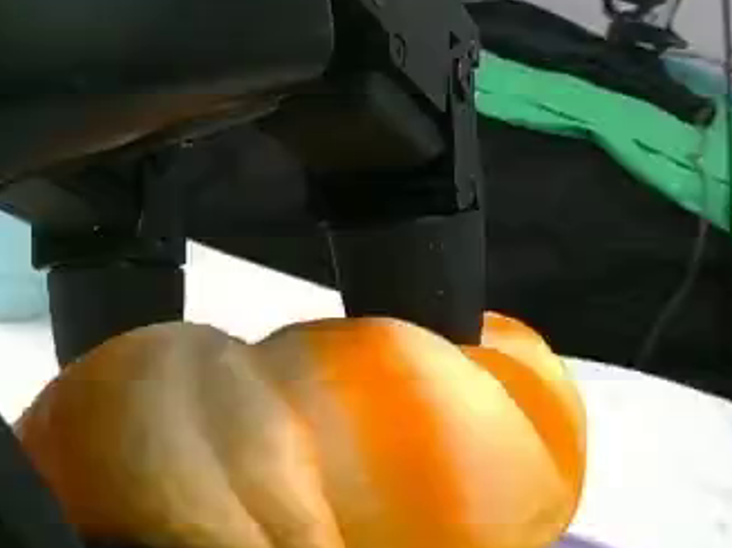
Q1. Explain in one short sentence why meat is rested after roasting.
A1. Resting helps the meat keep its juices when it is cut.

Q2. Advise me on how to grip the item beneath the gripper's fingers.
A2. Gently, without squashing it.

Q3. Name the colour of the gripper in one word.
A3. Black

Q4. How far apart are pixel 639,137 and the point @ 699,298 in real space, point to point? In cm, please.
A4. They're about 13.8 cm apart.

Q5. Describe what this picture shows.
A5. A black robotic gripper is positioned over a bread-like item with orange and tan colouring, with a white surface and dark and green material behind it.

